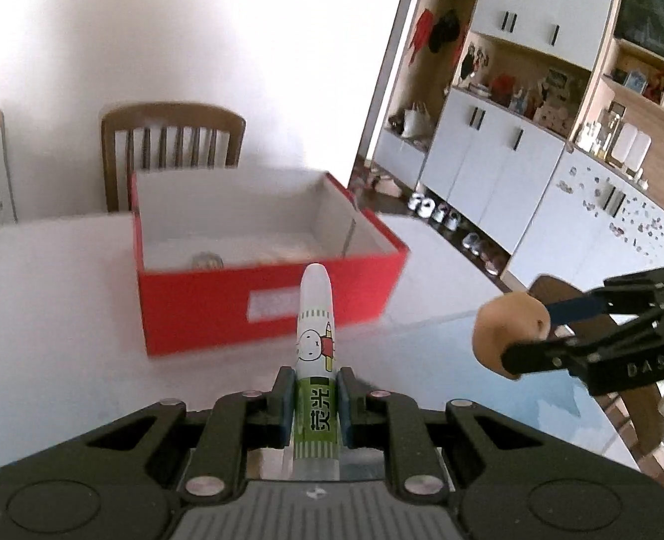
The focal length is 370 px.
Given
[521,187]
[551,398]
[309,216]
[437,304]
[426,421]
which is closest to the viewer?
[426,421]

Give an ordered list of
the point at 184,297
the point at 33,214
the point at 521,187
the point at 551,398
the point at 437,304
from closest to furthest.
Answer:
the point at 184,297
the point at 551,398
the point at 437,304
the point at 33,214
the point at 521,187

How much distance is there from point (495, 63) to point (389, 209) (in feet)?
4.664

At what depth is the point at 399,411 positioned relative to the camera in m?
0.089

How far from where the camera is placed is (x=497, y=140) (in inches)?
82.61

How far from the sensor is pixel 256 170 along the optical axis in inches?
19.02

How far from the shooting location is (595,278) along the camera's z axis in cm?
163.0

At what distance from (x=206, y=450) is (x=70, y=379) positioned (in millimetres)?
311

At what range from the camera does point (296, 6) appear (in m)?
0.957

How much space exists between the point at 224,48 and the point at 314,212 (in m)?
0.767

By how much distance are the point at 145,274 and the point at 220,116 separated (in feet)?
3.055

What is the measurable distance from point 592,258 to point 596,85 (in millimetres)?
968

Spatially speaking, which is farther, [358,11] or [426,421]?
[358,11]

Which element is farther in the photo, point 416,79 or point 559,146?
point 416,79

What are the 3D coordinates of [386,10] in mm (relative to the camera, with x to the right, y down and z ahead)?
(205, -919, 1075)

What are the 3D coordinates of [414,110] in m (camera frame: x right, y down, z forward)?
(0.686, -1.318, 2.826)

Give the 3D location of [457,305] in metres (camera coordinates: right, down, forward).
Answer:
(0.188, 0.052, 0.533)

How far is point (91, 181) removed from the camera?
3.314 ft

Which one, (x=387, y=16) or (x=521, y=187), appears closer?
(x=387, y=16)

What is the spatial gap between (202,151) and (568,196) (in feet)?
6.017

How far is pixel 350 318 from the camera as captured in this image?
17.08 inches

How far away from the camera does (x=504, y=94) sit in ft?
7.436

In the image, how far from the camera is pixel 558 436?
1.203ft
